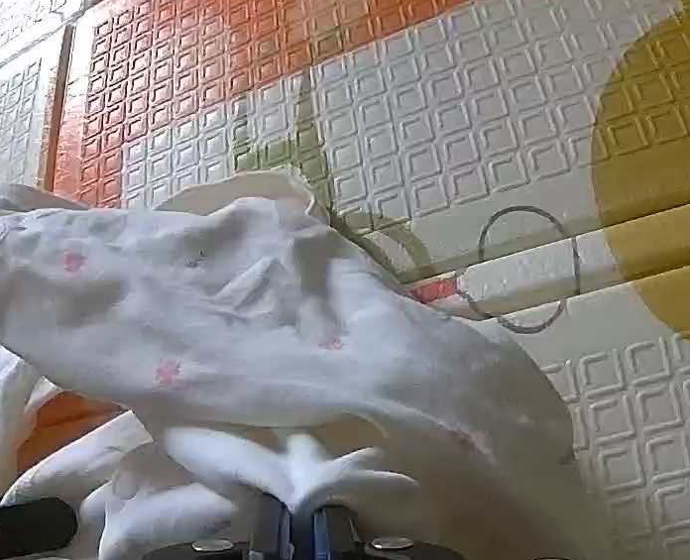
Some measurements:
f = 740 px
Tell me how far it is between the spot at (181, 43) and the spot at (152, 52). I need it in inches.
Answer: 0.9 in.
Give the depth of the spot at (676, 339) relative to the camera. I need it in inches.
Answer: 9.5 in.
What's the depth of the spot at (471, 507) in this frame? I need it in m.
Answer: 0.160 m.
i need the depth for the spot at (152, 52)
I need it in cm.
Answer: 42.7 cm.
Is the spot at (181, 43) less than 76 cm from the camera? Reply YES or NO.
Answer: YES.
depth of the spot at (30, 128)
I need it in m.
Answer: 0.457 m.
